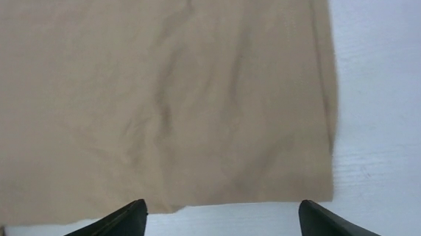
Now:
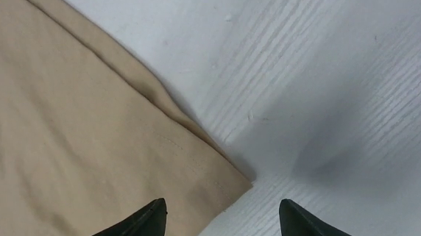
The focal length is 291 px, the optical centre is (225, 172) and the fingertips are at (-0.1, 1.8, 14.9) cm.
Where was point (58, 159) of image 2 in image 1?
[216, 78]
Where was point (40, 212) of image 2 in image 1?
[159, 95]
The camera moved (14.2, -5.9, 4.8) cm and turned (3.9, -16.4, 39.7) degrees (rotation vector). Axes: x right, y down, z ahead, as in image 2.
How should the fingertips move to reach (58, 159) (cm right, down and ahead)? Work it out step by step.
Match in image 1: (216, 78)
Lens distortion: small
Without the rotation = (216, 78) rotated by (-3.9, 16.4, -39.7) degrees = (242, 97)
Parallax in x = 242 - 58 = 184 px
Pixels from centre = 242 - 225 = 17 px
Depth = (focal length * move right - pixels from centre * move ahead) / parallax = (291 * 14.2 - 17 * 4.8) / 184 = (4132.2 - 81.6) / 184 = 4050.6 / 184 = 22.0 cm
Right of the camera ≈ -12.8 cm
Down from the camera ≈ -1.0 cm
From the fingertips = (right, down, depth) - fingertips = (-12.8, -1.0, 22.0) - (-0.1, 1.8, 14.9) = (-12.7, -2.8, 7.1) cm
Between the fingers? no
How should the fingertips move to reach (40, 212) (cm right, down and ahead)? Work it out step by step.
Match in image 1: (159, 95)
Lens distortion: small
Without the rotation = (159, 95) rotated by (-3.9, 16.4, -39.7) degrees = (212, 147)
Parallax in x = 212 - 40 = 172 px
Pixels from centre = 212 - 225 = -13 px
Depth = (focal length * move right - pixels from centre * move ahead) / parallax = (291 * 14.2 - (-13) * 4.8) / 172 = (4132.2 - (-62.4)) / 172 = 4194.6 / 172 = 24.4 cm
Right of the camera ≈ -15.8 cm
Down from the camera ≈ 3.5 cm
From the fingertips = (right, down, depth) - fingertips = (-15.8, 3.5, 24.4) - (-0.1, 1.8, 14.9) = (-15.7, 1.7, 9.5) cm
Between the fingers? no
